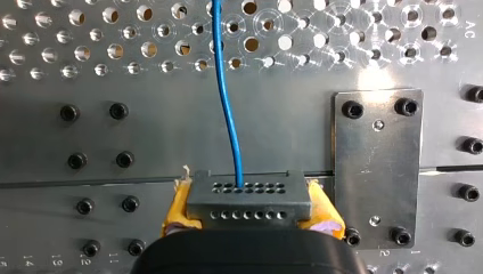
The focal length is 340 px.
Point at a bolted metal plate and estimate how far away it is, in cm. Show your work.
Location: (377, 138)
Edges: (378, 91), (378, 247)
Size in the image = 247 - 91 = 156 px
True size ≈ 9.8 cm
Depth = focal length × true size / size in the image = 340 × 9.8 / 156 = 21.4 cm
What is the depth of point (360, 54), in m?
0.199
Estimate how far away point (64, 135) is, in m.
0.216
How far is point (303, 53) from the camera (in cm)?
20.0
